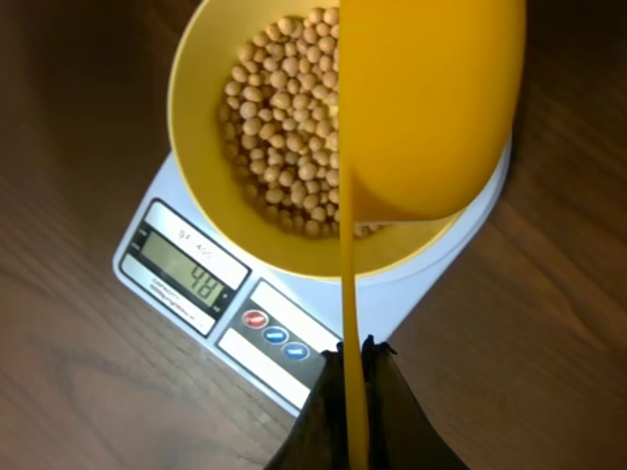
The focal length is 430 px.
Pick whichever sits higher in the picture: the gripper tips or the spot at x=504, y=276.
the spot at x=504, y=276
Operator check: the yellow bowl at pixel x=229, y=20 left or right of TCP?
left
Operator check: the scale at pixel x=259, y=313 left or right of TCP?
left
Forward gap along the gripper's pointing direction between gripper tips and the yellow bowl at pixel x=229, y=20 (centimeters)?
10.4 centimeters
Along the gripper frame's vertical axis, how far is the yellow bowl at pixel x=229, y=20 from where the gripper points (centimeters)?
7.8 centimeters up
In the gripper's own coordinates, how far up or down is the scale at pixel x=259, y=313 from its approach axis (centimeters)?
6.7 centimeters down
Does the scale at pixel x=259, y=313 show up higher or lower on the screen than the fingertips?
higher
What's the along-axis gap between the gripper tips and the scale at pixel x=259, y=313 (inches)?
4.8 inches
